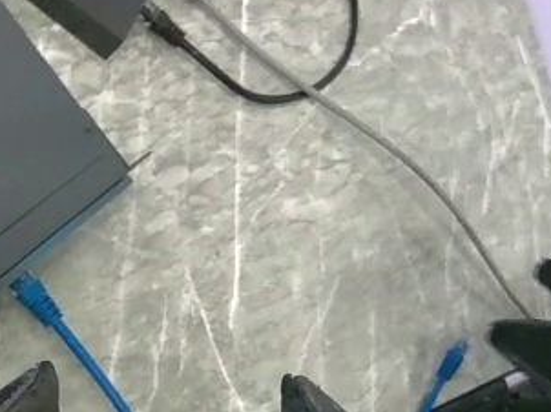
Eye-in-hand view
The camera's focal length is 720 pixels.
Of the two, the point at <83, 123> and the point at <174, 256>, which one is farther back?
The point at <174, 256>, by depth.

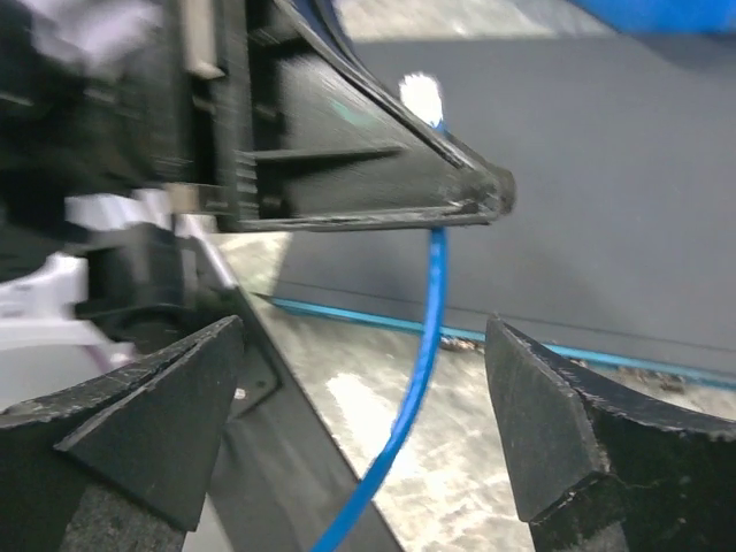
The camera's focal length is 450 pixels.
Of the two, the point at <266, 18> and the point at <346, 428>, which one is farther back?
The point at <346, 428>, by depth.

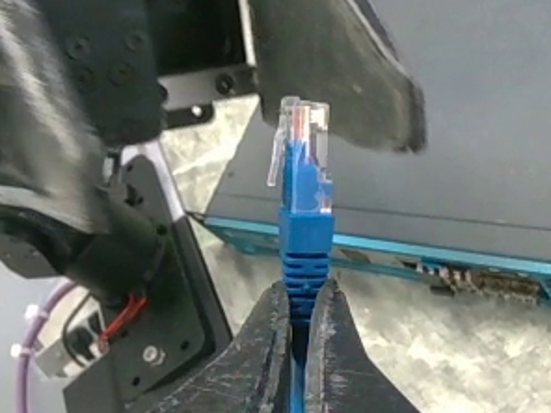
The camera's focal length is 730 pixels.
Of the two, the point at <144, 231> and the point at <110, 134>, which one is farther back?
The point at <144, 231>, by depth.

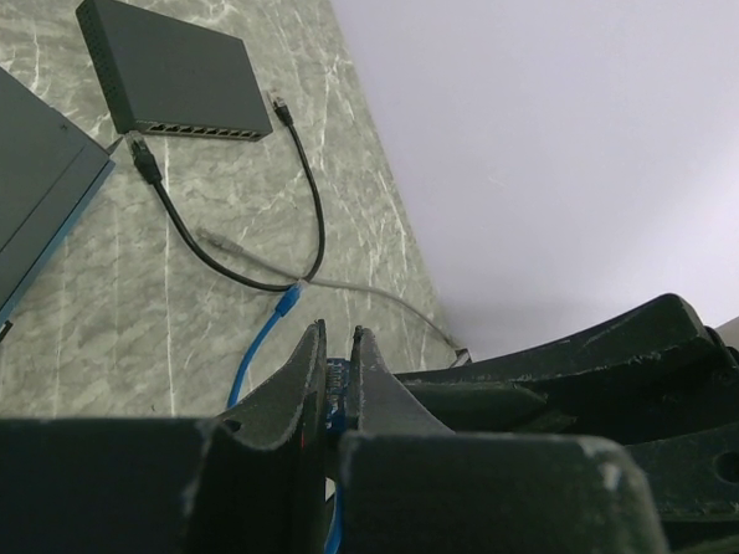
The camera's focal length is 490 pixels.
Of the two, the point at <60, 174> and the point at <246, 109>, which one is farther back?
The point at <246, 109>, by depth.

